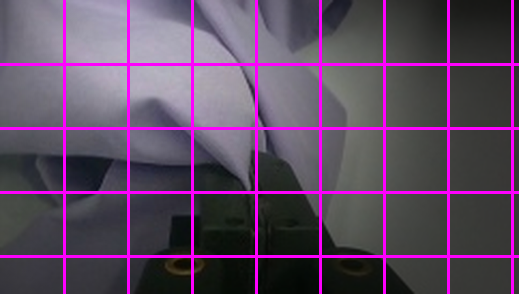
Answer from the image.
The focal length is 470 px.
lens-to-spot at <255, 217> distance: 8.6 cm
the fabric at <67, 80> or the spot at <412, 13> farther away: the spot at <412, 13>
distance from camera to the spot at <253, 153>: 12.0 cm
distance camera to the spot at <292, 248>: 8.0 cm
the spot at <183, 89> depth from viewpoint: 10.7 cm
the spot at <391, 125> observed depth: 23.0 cm
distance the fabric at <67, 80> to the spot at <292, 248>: 6.7 cm
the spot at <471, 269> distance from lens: 19.2 cm
